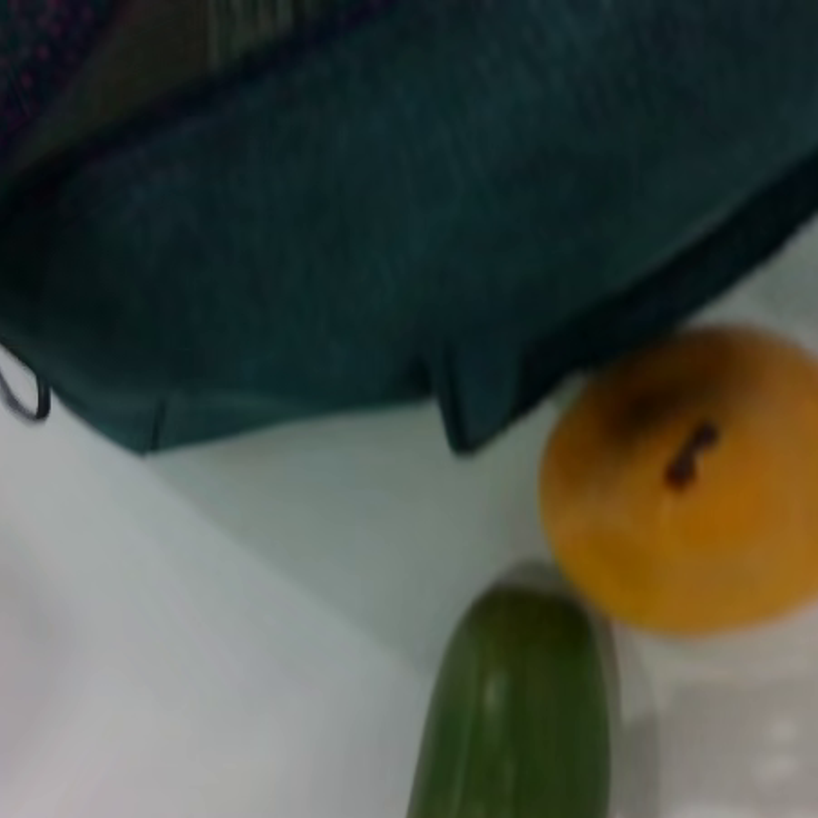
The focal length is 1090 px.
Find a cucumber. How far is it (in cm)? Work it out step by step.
Location: (508, 735)
Edge pixels: (424, 724), (610, 740)
Size in the image = sqrt((610 - 424)**2 + (740 - 724)**2) = 187 px
True size ~ 4.5 cm
Depth = focal length * true size / size in the image = 1090 * 4.5 / 187 = 26.2 cm
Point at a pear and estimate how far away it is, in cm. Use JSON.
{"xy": [706, 476], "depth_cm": 23.5}
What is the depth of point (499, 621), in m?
0.264
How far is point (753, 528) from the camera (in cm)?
23.6
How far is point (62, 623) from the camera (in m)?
0.318
